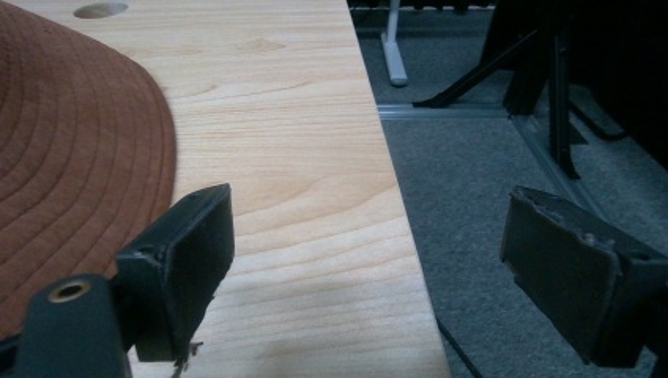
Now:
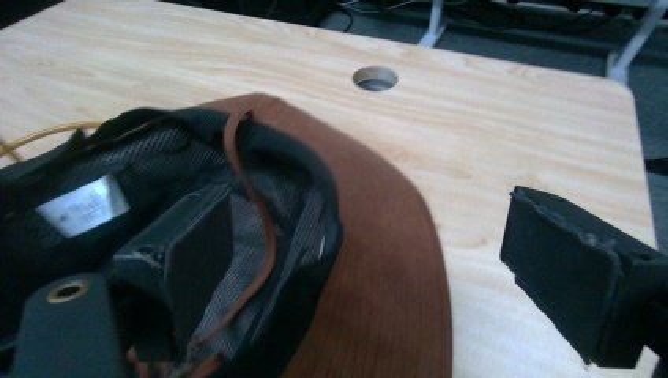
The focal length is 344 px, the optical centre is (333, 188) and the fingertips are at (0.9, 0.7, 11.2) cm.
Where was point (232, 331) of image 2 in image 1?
out of view
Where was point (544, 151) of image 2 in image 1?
[272, 24]
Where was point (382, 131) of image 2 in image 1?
[106, 41]
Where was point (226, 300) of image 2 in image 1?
out of view
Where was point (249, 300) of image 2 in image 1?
out of view
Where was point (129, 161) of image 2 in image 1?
out of view
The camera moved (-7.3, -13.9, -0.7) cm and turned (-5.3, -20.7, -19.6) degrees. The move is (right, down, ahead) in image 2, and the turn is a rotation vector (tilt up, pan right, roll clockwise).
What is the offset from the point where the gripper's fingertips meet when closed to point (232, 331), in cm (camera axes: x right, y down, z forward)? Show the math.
Same point in image 1: out of view, so can't triangulate
Estimated depth: about 20.3 cm
Right of the camera = (x - centre x) * depth / focal length = (232 - 333) * 20.3 / 344 = -6.0 cm
Down from the camera = (y - centre y) * depth / focal length = (331 - 188) * 20.3 / 344 = 8.4 cm
From the fingertips = (right, down, depth) - fingertips = (-6.0, 8.4, 20.3) - (0.9, 0.7, 11.2) = (-6.9, 7.7, 9.1) cm
Between the fingers? no
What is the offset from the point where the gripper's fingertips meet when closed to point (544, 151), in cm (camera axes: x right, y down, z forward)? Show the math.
Same point in image 1: (272, 24)
Lens distortion: small
Corrected for the turn = (272, 24) rotated by (5.3, 20.7, 19.6) degrees = (465, -13)
Parallax in y = -13 - 151 = -164 px
Pixels from centre = -13 - 188 = -201 px
Depth = (focal length * move down - pixels from centre * move ahead) / parallax = (344 * (-13.9) - (-201) * (-0.7)) / (-164) = (-4781.6 - 140.7) / (-164) = -4922.3 / (-164) = 30.0 cm
Right of the camera: about 18.6 cm
Down from the camera: about -3.2 cm
From the fingertips = (right, down, depth) - fingertips = (18.6, -3.2, 30.0) - (0.9, 0.7, 11.2) = (17.7, -3.9, 18.8) cm
Between the fingers? no
